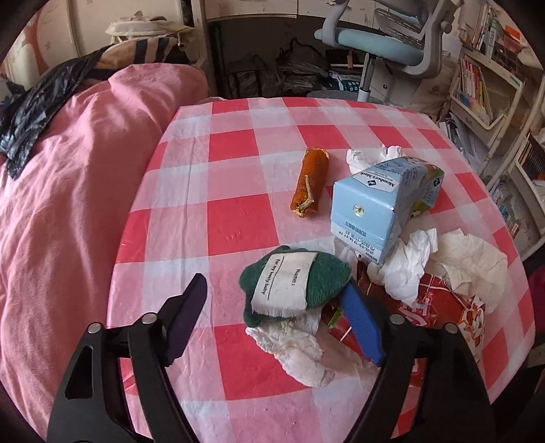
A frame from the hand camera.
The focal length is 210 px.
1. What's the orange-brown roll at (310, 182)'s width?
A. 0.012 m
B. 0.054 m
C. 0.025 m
C.
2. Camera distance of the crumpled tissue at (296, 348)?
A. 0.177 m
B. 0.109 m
B.
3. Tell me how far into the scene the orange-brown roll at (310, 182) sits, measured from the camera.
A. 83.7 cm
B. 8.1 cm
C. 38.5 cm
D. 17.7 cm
D.
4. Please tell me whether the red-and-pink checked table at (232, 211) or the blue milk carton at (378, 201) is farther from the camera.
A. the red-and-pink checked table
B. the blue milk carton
A.
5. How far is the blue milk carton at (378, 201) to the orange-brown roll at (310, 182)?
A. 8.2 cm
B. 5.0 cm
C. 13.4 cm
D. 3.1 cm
A.
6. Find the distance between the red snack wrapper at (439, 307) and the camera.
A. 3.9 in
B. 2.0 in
A.
